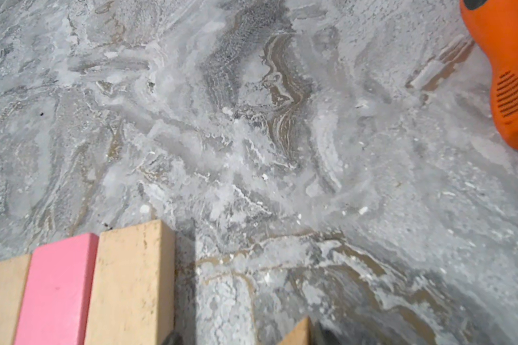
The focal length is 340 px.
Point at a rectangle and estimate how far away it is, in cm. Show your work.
Position in the image: (133, 282)
Edges: (89, 311), (173, 323)
Size in the image = √((173 - 89)² + (323 - 311)²) = 85 px
Physical size ≈ 3.1 cm
Distance = focal length · physical size / size in the image = 340 · 3.1 / 85 = 12.4 cm
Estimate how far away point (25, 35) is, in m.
0.27
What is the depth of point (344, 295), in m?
0.12
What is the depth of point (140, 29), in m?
0.23
